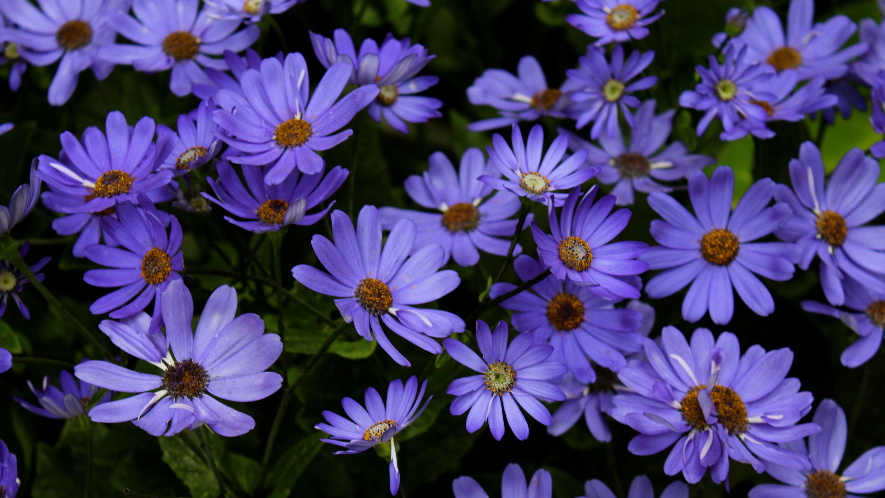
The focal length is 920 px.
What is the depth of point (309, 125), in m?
0.233
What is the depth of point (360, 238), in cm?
22.5
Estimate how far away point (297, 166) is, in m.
0.231
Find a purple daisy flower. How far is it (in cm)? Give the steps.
Pixel: (188, 367)
Edges: (81, 379), (281, 347)
Apparent size = √((281 - 81)² + (379 - 347)²) = 203 px
True size ≈ 4.6 cm
Distance from the camera = focal length × true size / apparent size = 920 × 4.6 / 203 = 20.8 cm
